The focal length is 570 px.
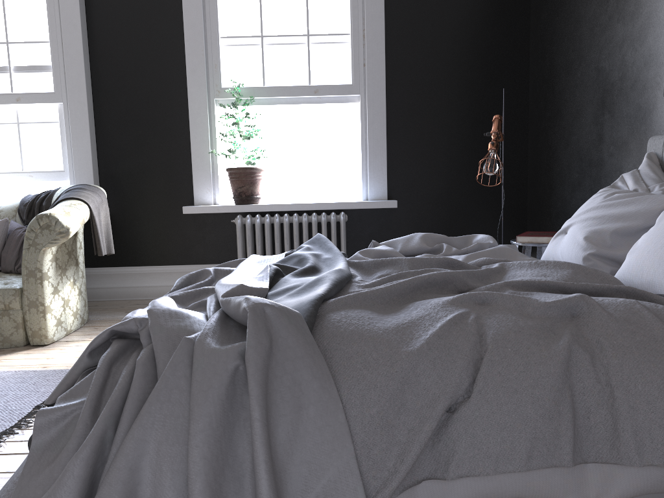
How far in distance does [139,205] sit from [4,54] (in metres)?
1.82

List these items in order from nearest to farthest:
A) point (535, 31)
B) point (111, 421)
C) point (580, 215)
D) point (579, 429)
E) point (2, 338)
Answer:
point (111, 421), point (579, 429), point (580, 215), point (2, 338), point (535, 31)

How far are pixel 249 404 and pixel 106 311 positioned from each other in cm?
417

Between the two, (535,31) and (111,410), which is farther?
(535,31)

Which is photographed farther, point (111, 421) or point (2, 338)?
point (2, 338)

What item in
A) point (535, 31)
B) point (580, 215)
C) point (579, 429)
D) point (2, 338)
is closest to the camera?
point (579, 429)

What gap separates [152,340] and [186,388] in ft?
0.69

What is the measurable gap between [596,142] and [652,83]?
0.76 m

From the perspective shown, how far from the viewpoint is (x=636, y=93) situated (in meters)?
3.64

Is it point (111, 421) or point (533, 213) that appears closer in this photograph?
point (111, 421)

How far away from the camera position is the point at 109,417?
145cm

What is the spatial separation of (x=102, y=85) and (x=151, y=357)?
15.2 ft

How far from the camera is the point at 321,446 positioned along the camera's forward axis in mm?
1461

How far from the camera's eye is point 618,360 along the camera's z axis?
1.58 m

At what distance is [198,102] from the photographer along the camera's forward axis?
5.35 m

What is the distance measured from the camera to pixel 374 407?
1510 mm

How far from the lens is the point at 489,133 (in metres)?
4.37

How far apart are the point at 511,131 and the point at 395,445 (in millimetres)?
4680

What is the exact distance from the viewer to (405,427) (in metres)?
1.52

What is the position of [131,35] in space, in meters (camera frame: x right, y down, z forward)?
(-1.88, -2.11, 5.39)

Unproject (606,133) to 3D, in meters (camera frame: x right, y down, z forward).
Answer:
(1.93, -0.89, 4.04)

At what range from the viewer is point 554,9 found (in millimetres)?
4877

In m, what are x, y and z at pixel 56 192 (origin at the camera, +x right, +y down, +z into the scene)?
(-2.31, -0.56, 4.80)
